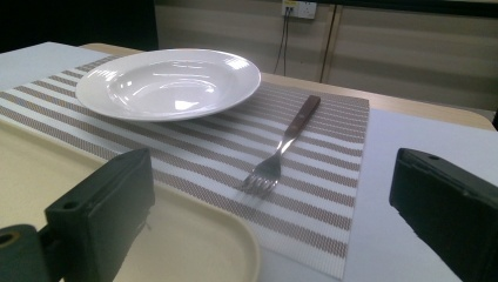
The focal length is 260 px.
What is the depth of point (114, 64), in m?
0.34
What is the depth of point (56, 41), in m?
0.84
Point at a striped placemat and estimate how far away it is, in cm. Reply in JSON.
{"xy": [208, 149], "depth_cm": 24.7}
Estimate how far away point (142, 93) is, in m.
0.33
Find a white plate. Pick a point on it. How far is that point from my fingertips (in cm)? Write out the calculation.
Where the fingertips would meet: pixel (268, 155), depth ≈ 11.2 cm
White plate: pixel (176, 85), depth ≈ 35.6 cm
Ahead = object depth − fingertip depth = 35.6 − 11.2 = 24.4 cm
Right of the fingertips ≈ -10.9 cm
Down from the fingertips ≈ -8.4 cm
Total distance = √(ahead² + right² + down²) = √(24.4² + (-10.9)² + (-8.4)²) = 28.0 cm
